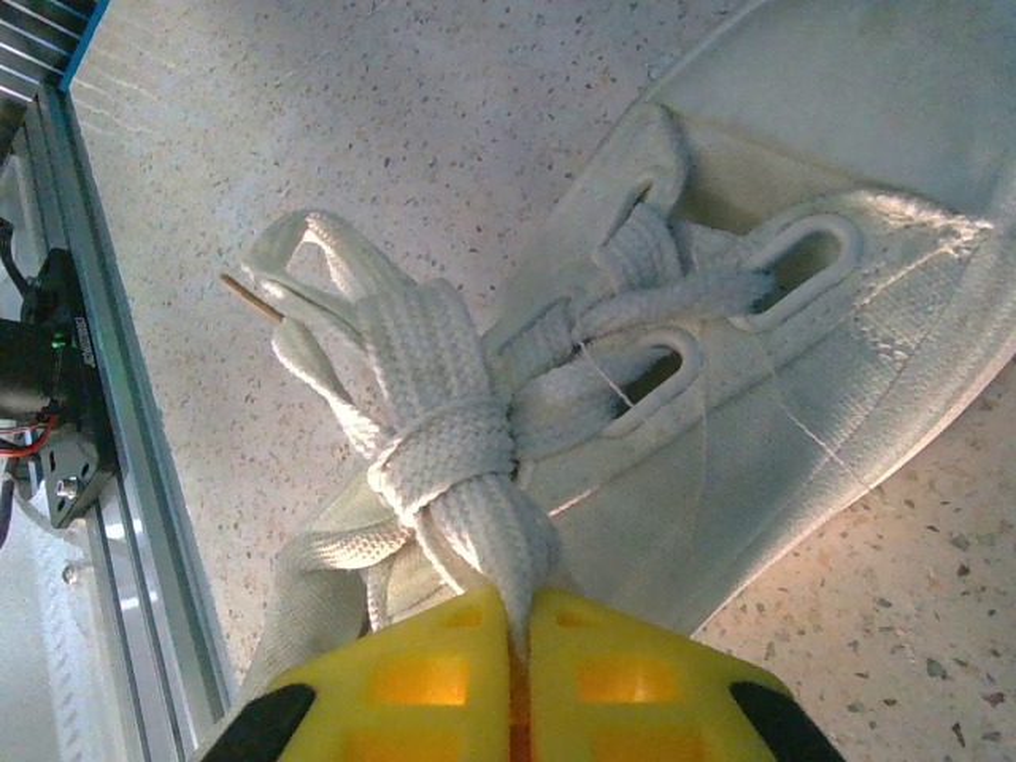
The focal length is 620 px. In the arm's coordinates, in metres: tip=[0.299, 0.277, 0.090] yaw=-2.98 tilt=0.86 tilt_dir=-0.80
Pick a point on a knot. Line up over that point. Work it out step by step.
Knot: pixel (448, 446)
Where the gripper would land: (694, 575)
Gap right in the picture ≈ -0.009 m
Gap up in the picture ≈ 0.026 m
Picture right, in the arm's axes = (cos(yaw), sin(yaw)) = (cos(-2.98), sin(-2.98)) = (-0.987, -0.161)
Picture up, in the arm's axes = (-sin(yaw), cos(yaw)) = (0.161, -0.987)
Move = gap right × picture right + gap up × picture up = -0.009 × (-0.987, -0.161) + 0.026 × (0.161, -0.987) = (0.013, -0.024) m
New position = tip + move = (0.299, 0.277) + (0.013, -0.024) = (0.312, 0.253) m
Distance to move = √(0.013² + (-0.024)²) = 0.027 m
Already lined up (within 0.02 m)? 0.027 ≥ 0.02, so no
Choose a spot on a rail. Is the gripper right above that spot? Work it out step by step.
Rail: pixel (130, 381)
Where the gripper would land: (694, 575)
Gap right in the picture ≈ -0.329 m
Gap up in the picture ≈ 0.096 m
Picture right, in the arm's axes = (cos(yaw), sin(yaw)) = (cos(-2.98), sin(-2.98)) = (-0.987, -0.161)
Picture up, in the arm's axes = (-sin(yaw), cos(yaw)) = (0.161, -0.987)
Move = gap right × picture right + gap up × picture up = -0.329 × (-0.987, -0.161) + 0.096 × (0.161, -0.987) = (0.340, -0.042) m
New position = tip + move = (0.299, 0.277) + (0.340, -0.042) = (0.639, 0.235) m
Distance to move = √(0.340² + (-0.042)²) = 0.343 m
Lined up (within 0.02 m)? 0.343 ≥ 0.02, so no
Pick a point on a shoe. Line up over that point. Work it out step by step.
Shoe: pixel (842, 334)
Where the gripper would land: (694, 575)
Gap right in the picture ≈ 0.045 m
Gap up in the picture ≈ 0.043 m
Picture right, in the arm's axes = (cos(yaw), sin(yaw)) = (cos(-2.98), sin(-2.98)) = (-0.987, -0.161)
Picture up, in the arm's axes = (-sin(yaw), cos(yaw)) = (0.161, -0.987)
Move = gap right × picture right + gap up × picture up = 0.045 × (-0.987, -0.161) + 0.043 × (0.161, -0.987) = (-0.037, -0.050) m
New position = tip + move = (0.299, 0.277) + (-0.037, -0.050) = (0.262, 0.227) m
Distance to move = √((-0.037)² + (-0.050)²) = 0.062 m
Already lined up (within 0.02 m)? 0.062 ≥ 0.02, so no
